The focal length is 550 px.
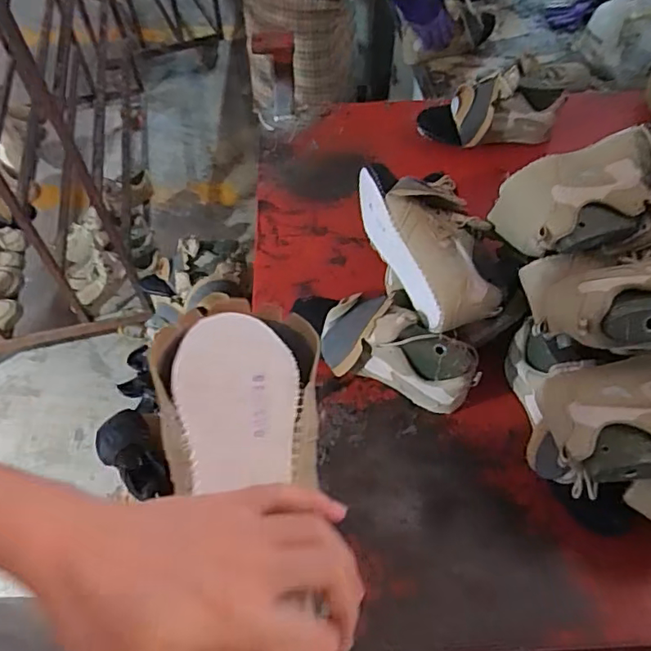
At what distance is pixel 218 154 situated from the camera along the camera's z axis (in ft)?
8.133

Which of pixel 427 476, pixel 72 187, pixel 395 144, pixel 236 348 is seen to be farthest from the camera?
pixel 72 187

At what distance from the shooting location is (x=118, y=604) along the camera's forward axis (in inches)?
9.25

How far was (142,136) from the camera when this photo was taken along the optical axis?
7.271ft

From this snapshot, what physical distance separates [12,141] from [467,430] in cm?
192.7

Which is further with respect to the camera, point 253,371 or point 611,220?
point 611,220

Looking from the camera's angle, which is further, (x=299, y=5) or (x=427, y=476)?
(x=299, y=5)

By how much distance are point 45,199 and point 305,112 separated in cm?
137.5

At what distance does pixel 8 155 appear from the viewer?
191.9 centimetres

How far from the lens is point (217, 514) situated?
0.284 metres

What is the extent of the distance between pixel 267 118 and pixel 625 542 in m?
0.949

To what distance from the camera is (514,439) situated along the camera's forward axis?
0.718m

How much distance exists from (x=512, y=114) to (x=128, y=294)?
108.7 cm

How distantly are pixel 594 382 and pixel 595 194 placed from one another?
20.8 cm

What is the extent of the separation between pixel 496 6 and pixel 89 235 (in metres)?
1.397

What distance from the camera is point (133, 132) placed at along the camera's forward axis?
2.227 metres

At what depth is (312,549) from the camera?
10.88 inches

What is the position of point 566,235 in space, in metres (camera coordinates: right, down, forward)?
(0.262, -0.098, 0.600)

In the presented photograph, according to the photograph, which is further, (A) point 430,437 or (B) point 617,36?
(B) point 617,36

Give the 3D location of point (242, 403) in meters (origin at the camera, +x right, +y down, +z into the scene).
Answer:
(-0.055, 0.052, 0.368)

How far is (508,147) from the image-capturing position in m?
1.051

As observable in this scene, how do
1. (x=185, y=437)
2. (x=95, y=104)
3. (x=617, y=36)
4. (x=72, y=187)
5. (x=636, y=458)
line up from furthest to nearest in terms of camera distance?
(x=95, y=104)
(x=72, y=187)
(x=617, y=36)
(x=636, y=458)
(x=185, y=437)

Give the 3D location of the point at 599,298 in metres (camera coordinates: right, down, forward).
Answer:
(0.272, -0.027, 0.548)
